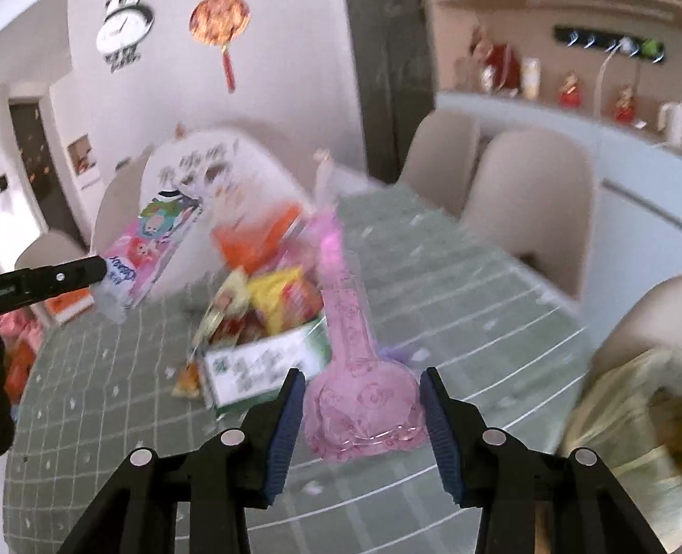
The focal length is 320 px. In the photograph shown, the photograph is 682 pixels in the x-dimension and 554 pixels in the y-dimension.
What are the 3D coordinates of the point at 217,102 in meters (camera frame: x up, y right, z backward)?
(1.110, -0.793, -1.694)

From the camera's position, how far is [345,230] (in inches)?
23.23

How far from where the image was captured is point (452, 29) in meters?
1.115

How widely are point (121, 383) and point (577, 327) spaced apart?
24.39 inches

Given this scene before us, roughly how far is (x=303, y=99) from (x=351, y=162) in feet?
1.988

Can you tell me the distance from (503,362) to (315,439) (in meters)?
0.271

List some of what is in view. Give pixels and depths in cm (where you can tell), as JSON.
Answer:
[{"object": "wrapper", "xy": [147, 256], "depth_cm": 20.0}, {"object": "yellowish plastic bag", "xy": [661, 440]}, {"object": "orange bag", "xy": [253, 242], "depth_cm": 34.8}]

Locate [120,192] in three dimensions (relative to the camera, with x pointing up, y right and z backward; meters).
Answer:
(0.221, -0.558, -0.647)

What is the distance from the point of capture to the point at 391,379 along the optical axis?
0.118 meters

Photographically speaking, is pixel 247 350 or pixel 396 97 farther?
pixel 396 97

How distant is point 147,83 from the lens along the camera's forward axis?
4.699ft

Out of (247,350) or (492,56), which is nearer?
(247,350)

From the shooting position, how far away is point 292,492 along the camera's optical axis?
230 mm

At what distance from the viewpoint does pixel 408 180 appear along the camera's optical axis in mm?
1318

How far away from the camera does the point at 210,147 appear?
1.908 ft

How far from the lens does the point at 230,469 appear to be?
0.215 feet

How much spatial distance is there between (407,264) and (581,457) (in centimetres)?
42.8
